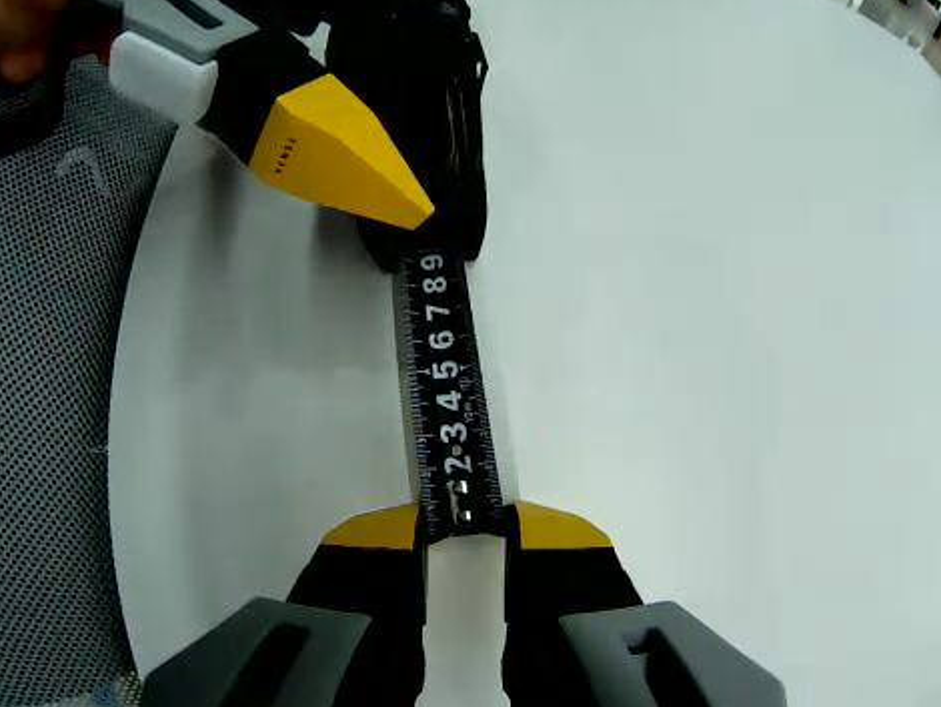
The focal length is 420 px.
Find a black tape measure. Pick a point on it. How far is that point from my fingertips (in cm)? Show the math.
Where the fingertips would meet: at (479, 488), depth ≈ 12.5 cm
Black tape measure: at (459, 495), depth ≈ 10.8 cm
Forward = object depth - fingertip depth = 10.8 - 12.5 = -1.7 cm
Right of the fingertips ≈ -0.6 cm
Down from the fingertips ≈ -0.6 cm
Straight-line distance = √(forward² + right² + down²) = √((-1.7)² + (-0.6)² + (-0.6)²) = 1.9 cm
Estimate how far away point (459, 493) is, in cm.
10.9
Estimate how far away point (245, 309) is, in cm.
15.7
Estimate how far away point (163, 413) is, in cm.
14.0
